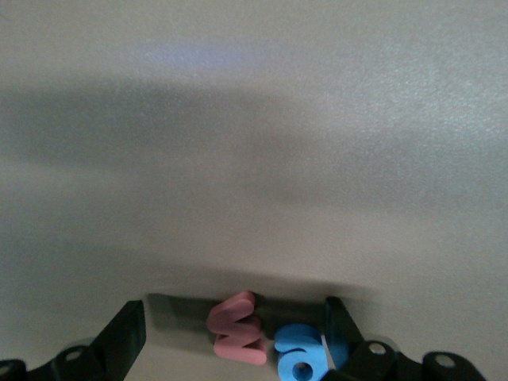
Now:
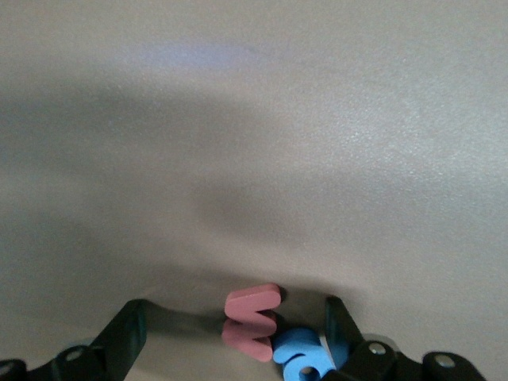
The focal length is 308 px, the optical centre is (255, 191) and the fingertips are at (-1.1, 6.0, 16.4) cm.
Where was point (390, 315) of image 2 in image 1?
[397, 314]
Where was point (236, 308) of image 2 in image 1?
[217, 320]
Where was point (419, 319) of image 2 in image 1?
[428, 317]
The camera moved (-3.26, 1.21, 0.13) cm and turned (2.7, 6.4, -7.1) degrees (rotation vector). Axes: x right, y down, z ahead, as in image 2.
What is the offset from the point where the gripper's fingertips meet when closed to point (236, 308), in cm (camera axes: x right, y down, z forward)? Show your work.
In image 1: (217, 320)
Lens distortion: small
With the camera's turn undone = (217, 320) rotated by (-2.7, -6.4, 7.1) degrees = (163, 333)
Shift in x = 163 - 236 = -73 px
Pixels from centre = 163 - 255 = -92 px
Depth = (focal length * move right - pixels from centre * move ahead) / shift = (308 * (-3.26) - (-92) * 0.13) / (-73) = (-1004.08 - (-11.96)) / (-73) = -992.12 / (-73) = 13.6 cm
Right of the camera = (x - centre x) * depth / focal length = (236 - 255) * 13.6 / 308 = -0.8 cm
Down from the camera = (y - centre y) * depth / focal length = (308 - 191) * 13.6 / 308 = 5.2 cm
From the fingertips = (right, down, depth) - fingertips = (-0.8, 5.2, 13.6) - (-1.1, 6.0, 16.4) = (0.3, -0.8, -2.8) cm
Between the fingers? maybe
